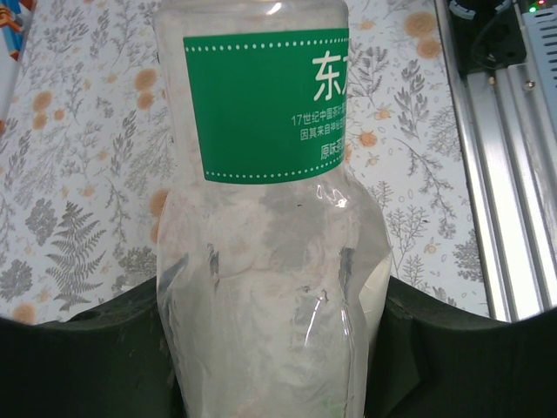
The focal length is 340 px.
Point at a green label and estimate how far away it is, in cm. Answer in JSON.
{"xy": [270, 91], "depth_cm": 6.1}
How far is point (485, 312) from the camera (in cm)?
33.0
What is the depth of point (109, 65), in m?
0.564
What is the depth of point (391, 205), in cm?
38.2
